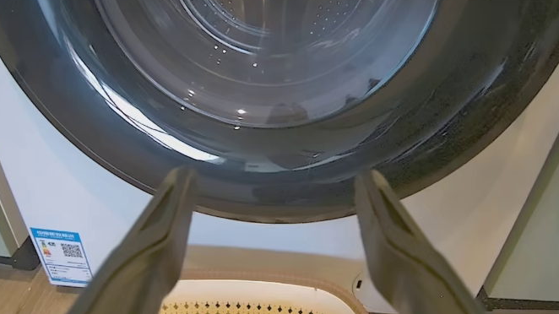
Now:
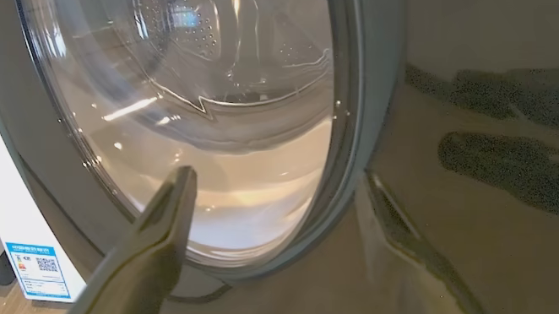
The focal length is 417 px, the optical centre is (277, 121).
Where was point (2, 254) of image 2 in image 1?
[26, 239]
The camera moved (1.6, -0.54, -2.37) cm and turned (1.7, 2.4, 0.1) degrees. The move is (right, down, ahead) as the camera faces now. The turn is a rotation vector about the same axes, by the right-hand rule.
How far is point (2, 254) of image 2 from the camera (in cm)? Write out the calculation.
Same point in image 1: (26, 239)
Lens distortion: too large to triangulate
Depth by eye ≈ 58.6 cm
